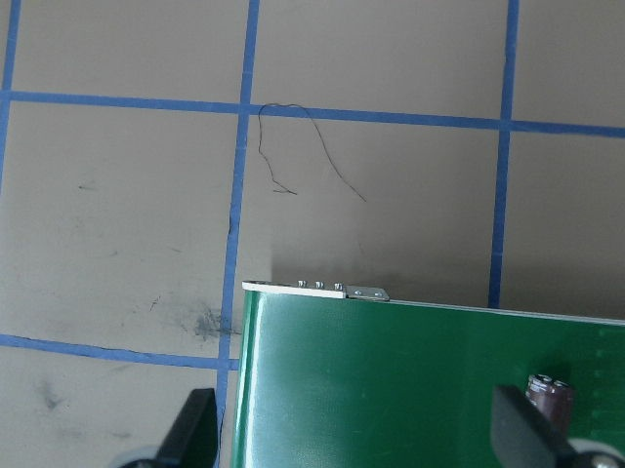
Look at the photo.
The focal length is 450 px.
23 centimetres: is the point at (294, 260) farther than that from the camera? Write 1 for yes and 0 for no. 1
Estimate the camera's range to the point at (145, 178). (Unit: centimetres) About 43 centimetres.
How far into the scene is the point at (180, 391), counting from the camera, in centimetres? Approximately 42 centimetres.
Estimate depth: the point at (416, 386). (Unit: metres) Roughly 0.34 metres.
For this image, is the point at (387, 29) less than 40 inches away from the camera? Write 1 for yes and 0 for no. 1
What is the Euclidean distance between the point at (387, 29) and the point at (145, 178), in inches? Roughly 11 inches in a straight line.
